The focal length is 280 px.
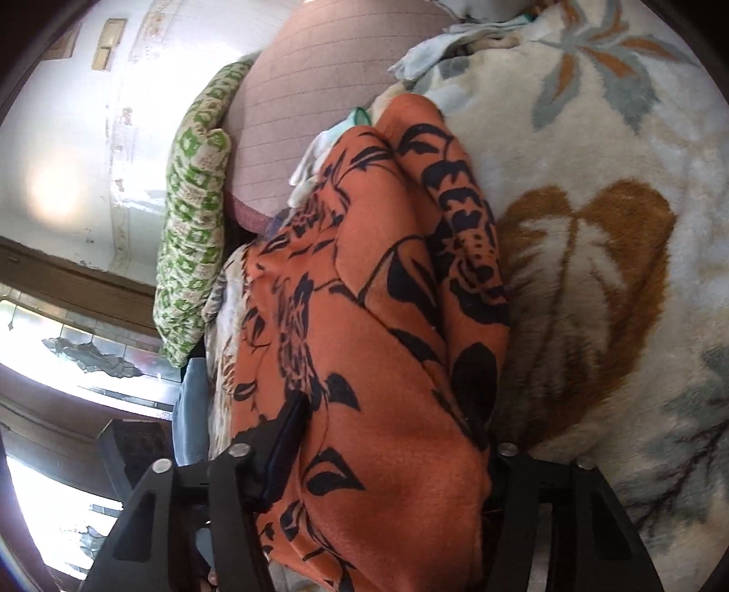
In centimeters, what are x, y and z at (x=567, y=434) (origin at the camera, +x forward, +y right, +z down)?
(7.9, 7.4, 4.3)

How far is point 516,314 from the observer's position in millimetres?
112

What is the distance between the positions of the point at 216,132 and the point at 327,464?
45.8 centimetres

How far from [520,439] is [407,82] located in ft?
1.046

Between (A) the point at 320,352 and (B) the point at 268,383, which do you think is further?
(B) the point at 268,383

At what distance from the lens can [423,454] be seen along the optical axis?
2.62 inches

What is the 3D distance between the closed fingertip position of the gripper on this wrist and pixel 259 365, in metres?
0.097

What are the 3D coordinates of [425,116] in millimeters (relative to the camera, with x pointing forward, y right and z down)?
(114, 29, -105)

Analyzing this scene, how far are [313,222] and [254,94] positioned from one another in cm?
32.2

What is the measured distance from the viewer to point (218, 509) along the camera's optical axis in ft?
0.171

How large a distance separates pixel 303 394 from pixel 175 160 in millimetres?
444

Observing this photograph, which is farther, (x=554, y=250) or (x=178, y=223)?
(x=178, y=223)

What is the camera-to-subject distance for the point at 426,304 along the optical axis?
88 millimetres

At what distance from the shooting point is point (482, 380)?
0.285 feet

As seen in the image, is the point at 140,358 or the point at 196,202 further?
the point at 140,358

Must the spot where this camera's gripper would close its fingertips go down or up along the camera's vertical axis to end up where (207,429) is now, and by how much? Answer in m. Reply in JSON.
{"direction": "down", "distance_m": 0.208}

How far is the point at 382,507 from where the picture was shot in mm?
62

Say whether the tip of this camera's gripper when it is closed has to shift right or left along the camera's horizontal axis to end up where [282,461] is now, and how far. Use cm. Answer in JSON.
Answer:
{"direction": "left", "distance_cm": 3.0}

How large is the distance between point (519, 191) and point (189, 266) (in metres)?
0.543

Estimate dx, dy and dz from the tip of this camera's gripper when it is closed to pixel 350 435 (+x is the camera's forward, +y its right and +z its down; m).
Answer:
(-0.056, -0.006, -0.004)

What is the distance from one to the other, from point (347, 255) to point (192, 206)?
43.1cm

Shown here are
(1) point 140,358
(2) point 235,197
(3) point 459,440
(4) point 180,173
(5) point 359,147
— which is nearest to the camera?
(3) point 459,440

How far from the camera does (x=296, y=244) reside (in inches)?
7.76

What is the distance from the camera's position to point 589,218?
88 millimetres

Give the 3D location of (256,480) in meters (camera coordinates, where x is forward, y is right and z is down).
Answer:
(0.070, -0.034, 0.048)

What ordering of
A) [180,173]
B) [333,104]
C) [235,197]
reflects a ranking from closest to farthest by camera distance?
[333,104], [180,173], [235,197]

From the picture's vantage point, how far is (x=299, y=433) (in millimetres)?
99
